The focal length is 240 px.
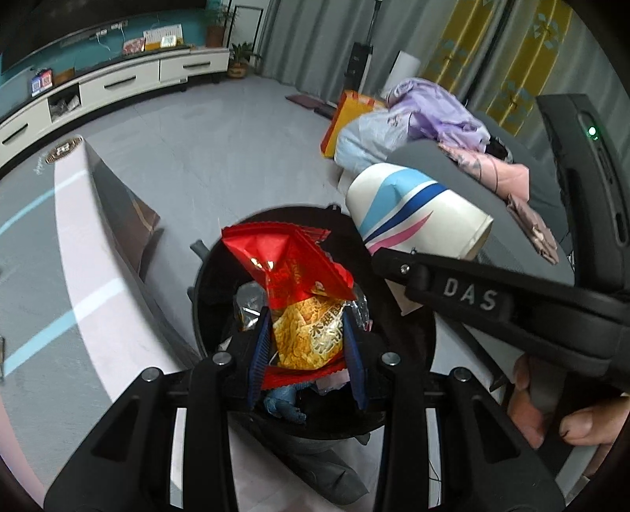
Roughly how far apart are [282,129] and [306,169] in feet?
1.346

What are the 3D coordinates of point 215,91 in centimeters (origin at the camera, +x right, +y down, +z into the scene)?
(-70.3, -125.6, 147.3)

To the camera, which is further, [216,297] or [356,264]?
[356,264]

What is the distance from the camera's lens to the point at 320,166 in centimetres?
109.9

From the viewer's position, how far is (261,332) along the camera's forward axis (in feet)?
0.315

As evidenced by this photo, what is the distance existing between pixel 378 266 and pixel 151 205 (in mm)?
834

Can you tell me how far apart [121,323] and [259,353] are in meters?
0.137

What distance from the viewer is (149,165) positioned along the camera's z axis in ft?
2.722

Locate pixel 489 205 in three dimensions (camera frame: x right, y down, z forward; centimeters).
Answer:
(48.6, -12.5, 49.6)

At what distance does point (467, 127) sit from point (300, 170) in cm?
71.7

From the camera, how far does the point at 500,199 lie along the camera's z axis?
56.3 centimetres

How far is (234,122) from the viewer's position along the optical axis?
1.194m

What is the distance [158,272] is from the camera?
0.585m

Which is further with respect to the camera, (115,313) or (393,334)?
(393,334)

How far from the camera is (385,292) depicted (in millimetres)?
266

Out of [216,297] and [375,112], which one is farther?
[375,112]

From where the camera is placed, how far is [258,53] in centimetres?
177.7
